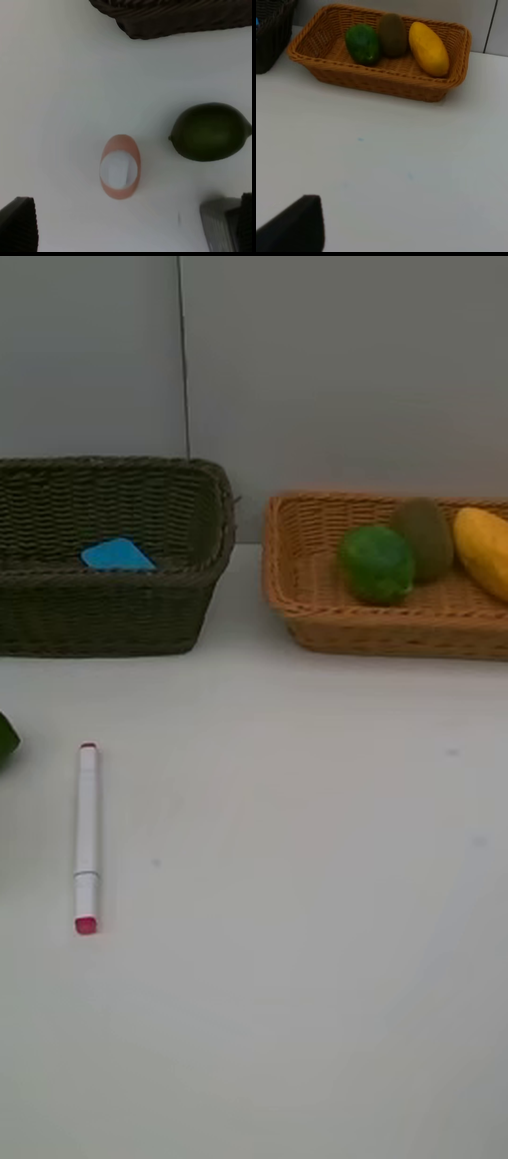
Which direction, left or right, aligns the end effector with the tan basket located at (x=386, y=84)? Answer in a sentence.
Answer:
The lateral correction needed for the tan basket located at (x=386, y=84) is to the left.
how much further forward from the fingertips to the tan basket located at (x=386, y=84)
Measure in cm. Answer in a sentence.
Answer:
The along-axis distance from the fingertips to the tan basket located at (x=386, y=84) works out to 42.5 centimetres.
